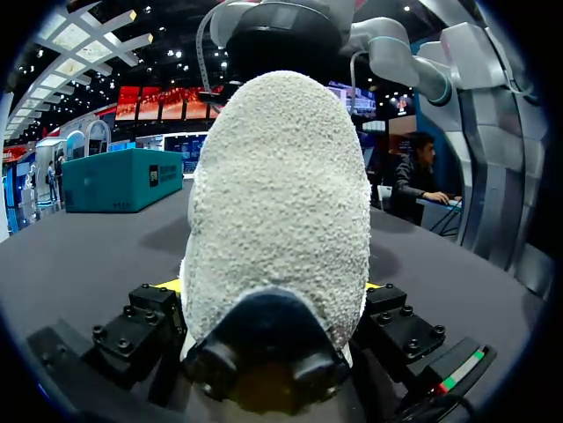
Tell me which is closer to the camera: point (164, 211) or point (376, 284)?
point (376, 284)

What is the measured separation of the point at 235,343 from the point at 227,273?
0.066ft

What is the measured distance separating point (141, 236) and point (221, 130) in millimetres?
253

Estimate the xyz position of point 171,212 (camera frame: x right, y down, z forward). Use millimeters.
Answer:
(-217, 3, 345)

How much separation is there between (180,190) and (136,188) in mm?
297

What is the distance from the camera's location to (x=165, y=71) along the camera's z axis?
3.559 m

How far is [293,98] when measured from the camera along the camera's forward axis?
5.2 cm

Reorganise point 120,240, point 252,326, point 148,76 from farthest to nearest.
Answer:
point 148,76
point 120,240
point 252,326

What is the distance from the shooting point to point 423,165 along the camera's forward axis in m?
1.134

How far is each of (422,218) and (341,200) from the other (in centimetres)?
128.4

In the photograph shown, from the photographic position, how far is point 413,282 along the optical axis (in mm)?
140

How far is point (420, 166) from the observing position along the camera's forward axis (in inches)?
45.11

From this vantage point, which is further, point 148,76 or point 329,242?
point 148,76

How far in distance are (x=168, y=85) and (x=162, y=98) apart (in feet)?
1.482

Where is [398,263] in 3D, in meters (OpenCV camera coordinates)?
(0.147, 0.063, 0.180)

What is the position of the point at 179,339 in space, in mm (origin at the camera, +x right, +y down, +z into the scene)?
(-44, 59, 62)

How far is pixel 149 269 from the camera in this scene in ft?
0.491

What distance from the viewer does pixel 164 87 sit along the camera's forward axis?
3.888 m

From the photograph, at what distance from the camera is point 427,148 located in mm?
1083

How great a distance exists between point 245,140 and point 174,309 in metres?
0.075

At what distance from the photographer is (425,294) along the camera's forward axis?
119 millimetres

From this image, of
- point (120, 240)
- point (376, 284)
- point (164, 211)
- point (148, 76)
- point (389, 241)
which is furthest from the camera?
point (148, 76)

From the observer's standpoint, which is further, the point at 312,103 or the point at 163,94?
the point at 163,94
